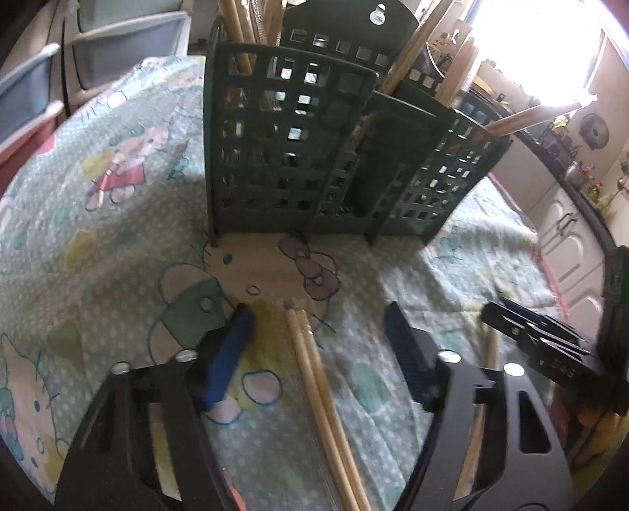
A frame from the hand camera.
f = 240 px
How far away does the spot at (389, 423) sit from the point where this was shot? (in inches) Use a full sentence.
The spot at (389, 423) is at a depth of 3.8 inches.
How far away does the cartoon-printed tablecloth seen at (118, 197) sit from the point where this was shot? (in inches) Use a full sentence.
The cartoon-printed tablecloth seen at (118, 197) is at a depth of 4.9 inches.
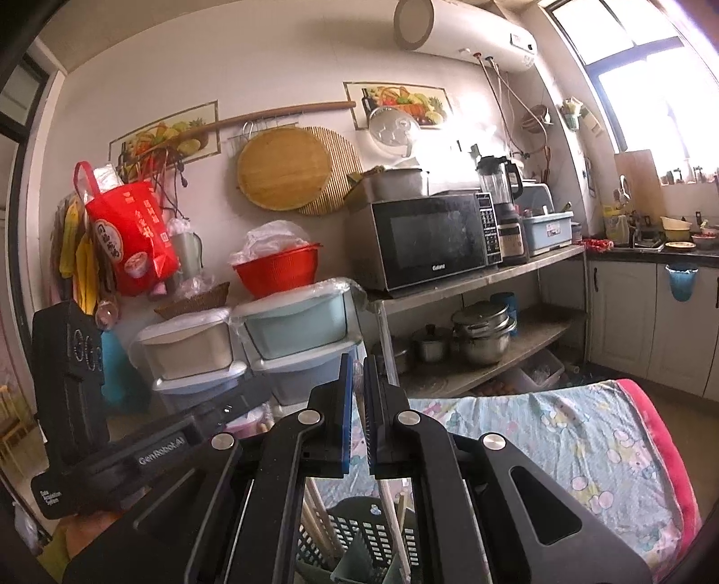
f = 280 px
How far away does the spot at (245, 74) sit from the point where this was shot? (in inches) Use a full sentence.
The spot at (245, 74) is at a depth of 35.2 inches.
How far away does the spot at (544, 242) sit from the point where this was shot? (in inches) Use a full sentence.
The spot at (544, 242) is at a depth of 39.9 inches.
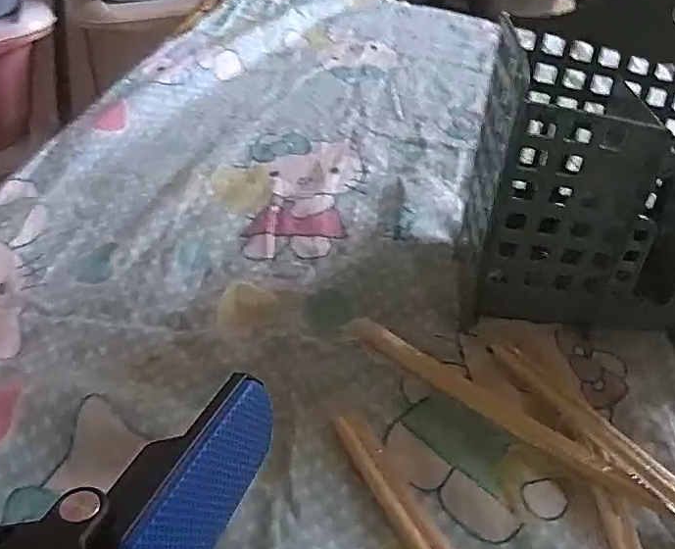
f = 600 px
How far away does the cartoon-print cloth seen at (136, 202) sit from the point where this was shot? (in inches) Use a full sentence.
The cartoon-print cloth seen at (136, 202) is at a depth of 11.9 inches.
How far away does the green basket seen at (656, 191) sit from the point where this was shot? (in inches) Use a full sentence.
The green basket seen at (656, 191) is at a depth of 8.4 inches.
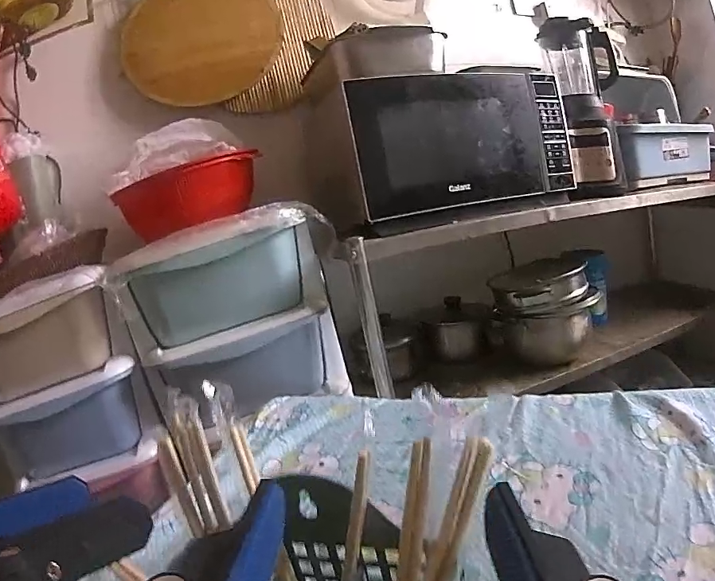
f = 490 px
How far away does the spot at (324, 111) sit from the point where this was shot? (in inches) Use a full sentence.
The spot at (324, 111) is at a depth of 35.9 inches.
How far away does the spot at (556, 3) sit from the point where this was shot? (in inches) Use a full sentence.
The spot at (556, 3) is at a depth of 50.5 inches.
